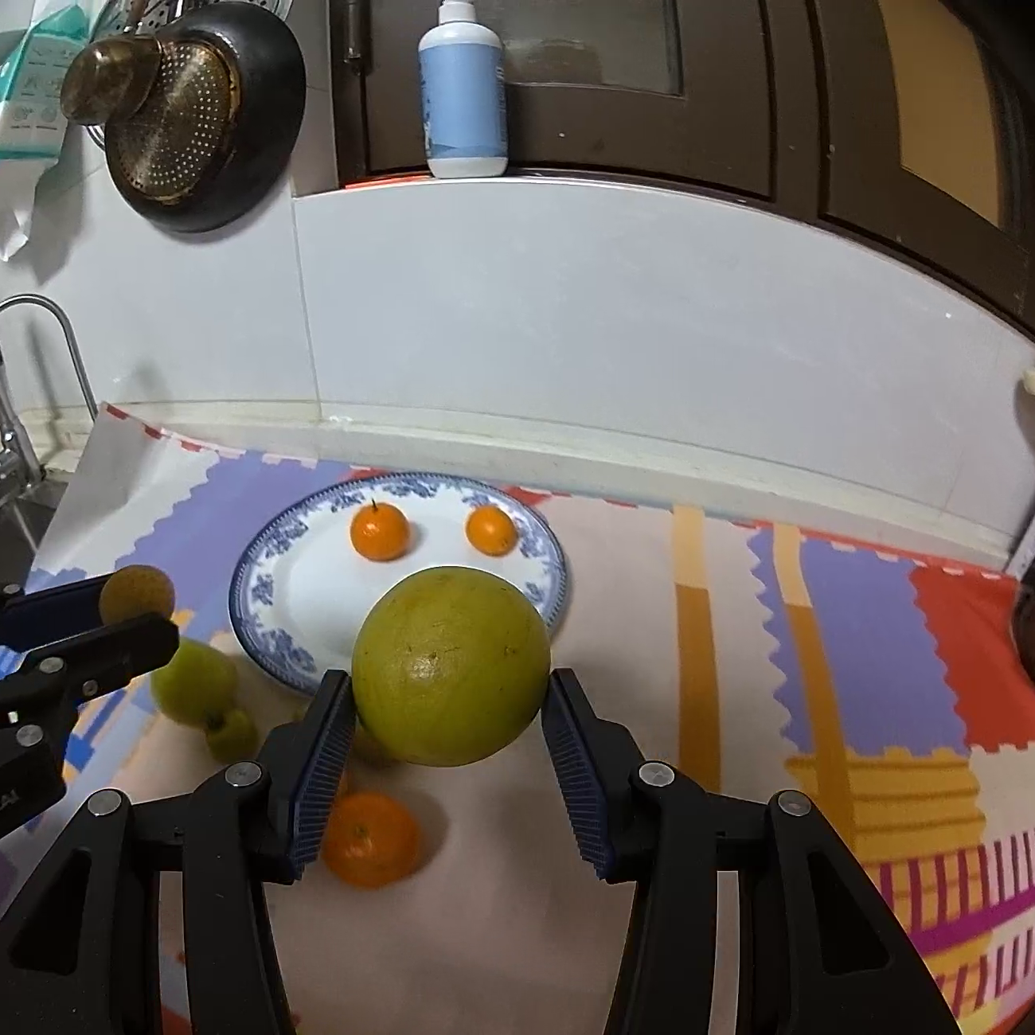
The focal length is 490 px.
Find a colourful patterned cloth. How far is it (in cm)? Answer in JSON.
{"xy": [767, 659], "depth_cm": 25.6}
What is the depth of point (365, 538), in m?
0.326
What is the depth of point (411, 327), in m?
0.354
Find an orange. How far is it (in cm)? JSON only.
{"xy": [372, 835], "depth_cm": 16.5}
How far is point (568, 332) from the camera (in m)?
0.322
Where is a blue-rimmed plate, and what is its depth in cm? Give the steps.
Location: (302, 595)
Edge pixels: (230, 613), (549, 529)
Apparent size = √((549 − 230)² + (613 − 529)²) = 330 px
Actual size ≈ 22.4 cm
Distance = focal length × actual size ÷ apparent size = 490 × 22.4 ÷ 330 = 33.3 cm
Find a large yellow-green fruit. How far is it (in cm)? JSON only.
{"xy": [452, 648], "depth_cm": 10.5}
